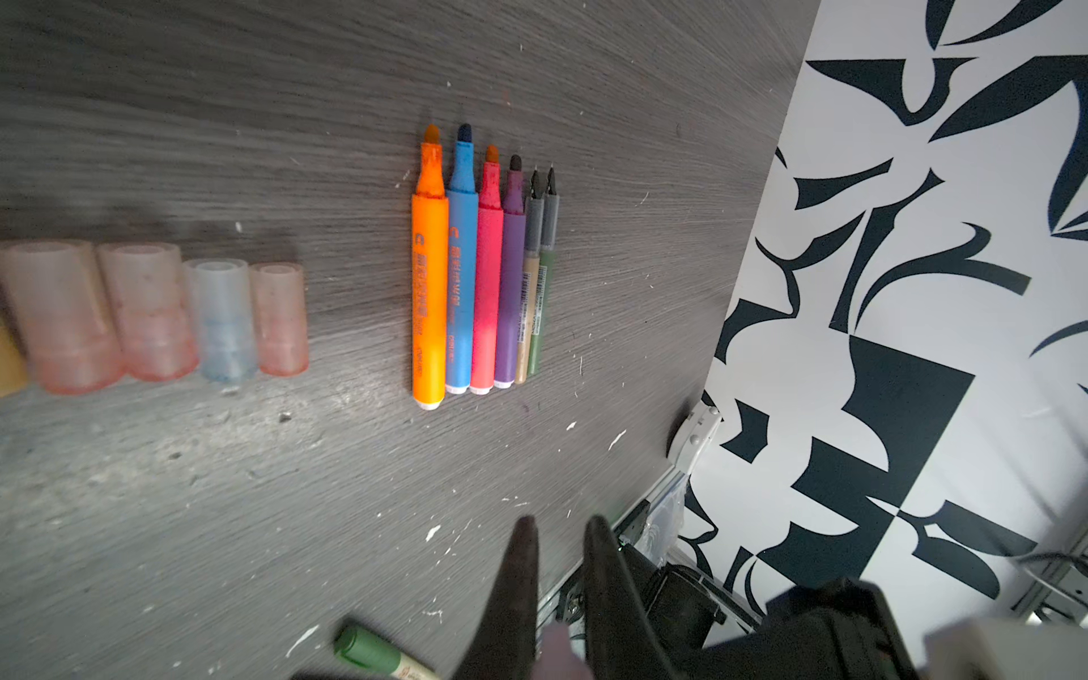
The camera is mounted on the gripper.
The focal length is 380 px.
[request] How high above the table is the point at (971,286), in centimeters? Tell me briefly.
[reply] Measured up from the table, the point at (971,286) is at 25cm.
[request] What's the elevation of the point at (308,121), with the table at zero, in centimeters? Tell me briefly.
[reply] Measured up from the table, the point at (308,121) is at 0cm.
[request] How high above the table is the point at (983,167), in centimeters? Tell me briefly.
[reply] The point at (983,167) is 21cm above the table.
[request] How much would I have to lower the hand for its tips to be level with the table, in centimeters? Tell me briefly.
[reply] The fingertips are 12cm off the table.
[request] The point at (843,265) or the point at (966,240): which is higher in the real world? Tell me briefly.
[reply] The one that's higher is the point at (966,240).
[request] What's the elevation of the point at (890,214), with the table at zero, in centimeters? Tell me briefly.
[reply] Relative to the table, the height of the point at (890,214) is 15cm.
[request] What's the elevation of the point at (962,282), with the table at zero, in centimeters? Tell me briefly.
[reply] Measured up from the table, the point at (962,282) is at 24cm.
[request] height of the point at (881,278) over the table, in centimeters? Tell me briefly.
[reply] The point at (881,278) is 16cm above the table.
